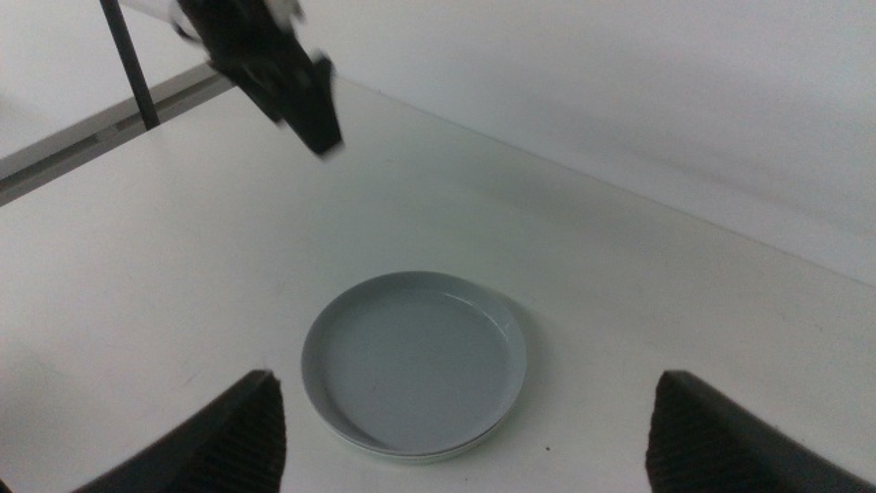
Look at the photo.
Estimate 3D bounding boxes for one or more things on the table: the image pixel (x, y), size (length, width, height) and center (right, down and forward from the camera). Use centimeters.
- gray round plate: [415, 364], [17.6, 17.6, 1.6], [-2.0, 9.3, 52.7] cm

